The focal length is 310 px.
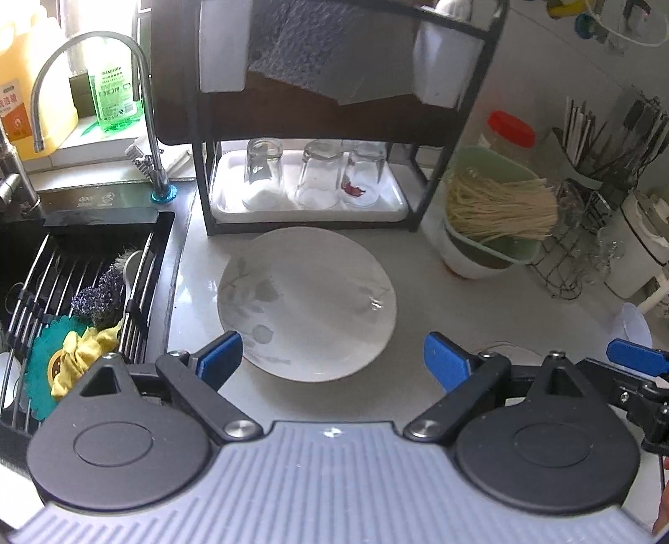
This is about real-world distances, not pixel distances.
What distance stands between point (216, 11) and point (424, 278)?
37.8 cm

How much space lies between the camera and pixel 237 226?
38.4 centimetres

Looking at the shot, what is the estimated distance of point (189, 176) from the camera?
445mm

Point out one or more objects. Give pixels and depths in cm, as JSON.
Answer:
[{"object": "counter", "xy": [452, 309], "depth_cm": 37.6}, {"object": "floral plate", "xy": [307, 305], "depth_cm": 34.5}, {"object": "dish rack", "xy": [317, 196], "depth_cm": 42.9}]

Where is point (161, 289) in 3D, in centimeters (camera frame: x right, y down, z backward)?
(-19.9, 3.0, -32.2)

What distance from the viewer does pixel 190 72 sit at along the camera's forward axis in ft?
0.722

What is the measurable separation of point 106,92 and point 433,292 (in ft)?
1.951

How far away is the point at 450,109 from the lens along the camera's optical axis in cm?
31.6

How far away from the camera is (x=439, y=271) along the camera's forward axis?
41.0 cm

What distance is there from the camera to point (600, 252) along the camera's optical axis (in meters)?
0.362

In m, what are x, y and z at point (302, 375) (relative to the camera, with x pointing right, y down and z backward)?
(-0.029, 0.101, -0.269)

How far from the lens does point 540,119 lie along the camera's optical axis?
0.464 metres

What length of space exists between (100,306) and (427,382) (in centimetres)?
41.5

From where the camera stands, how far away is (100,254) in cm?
38.0

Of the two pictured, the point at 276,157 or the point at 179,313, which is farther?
the point at 276,157

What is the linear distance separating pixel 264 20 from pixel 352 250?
0.856 ft

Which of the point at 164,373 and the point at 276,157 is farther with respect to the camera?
the point at 276,157
